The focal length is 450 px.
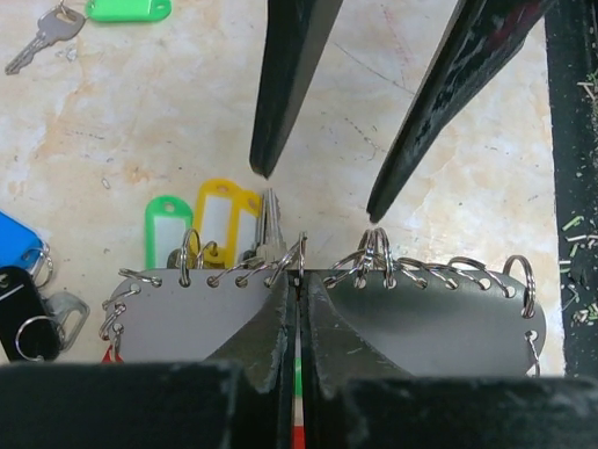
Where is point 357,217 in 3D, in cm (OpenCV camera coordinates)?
(2.8, -0.3, 21.7)

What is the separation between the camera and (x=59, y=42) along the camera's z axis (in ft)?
0.833

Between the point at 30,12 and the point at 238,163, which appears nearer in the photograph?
the point at 238,163

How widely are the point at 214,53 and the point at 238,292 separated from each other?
15.5 centimetres

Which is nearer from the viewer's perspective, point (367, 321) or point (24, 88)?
point (367, 321)

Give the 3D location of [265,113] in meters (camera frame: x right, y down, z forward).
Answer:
(-0.008, -0.028, 0.116)

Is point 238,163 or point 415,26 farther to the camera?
point 415,26

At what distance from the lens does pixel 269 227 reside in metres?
0.210

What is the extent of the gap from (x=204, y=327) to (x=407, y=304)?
6.9 centimetres

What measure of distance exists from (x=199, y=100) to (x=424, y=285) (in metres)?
0.158

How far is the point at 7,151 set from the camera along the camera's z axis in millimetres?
227

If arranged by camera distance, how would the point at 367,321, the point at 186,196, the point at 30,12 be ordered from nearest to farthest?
the point at 367,321, the point at 186,196, the point at 30,12

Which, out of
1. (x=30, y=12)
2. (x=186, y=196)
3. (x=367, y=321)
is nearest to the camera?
(x=367, y=321)

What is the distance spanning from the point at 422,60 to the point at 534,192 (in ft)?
0.310

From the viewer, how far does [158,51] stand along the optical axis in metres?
0.253

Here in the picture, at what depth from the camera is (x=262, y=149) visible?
0.123 m

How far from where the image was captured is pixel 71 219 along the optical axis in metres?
0.214

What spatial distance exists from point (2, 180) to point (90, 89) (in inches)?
2.55

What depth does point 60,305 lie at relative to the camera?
0.196 metres

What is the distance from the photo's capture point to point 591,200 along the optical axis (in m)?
0.242

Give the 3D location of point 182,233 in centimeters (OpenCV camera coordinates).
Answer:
(-5.4, 0.4, 20.8)

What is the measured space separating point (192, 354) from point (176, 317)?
14mm

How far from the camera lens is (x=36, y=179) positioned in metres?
0.222
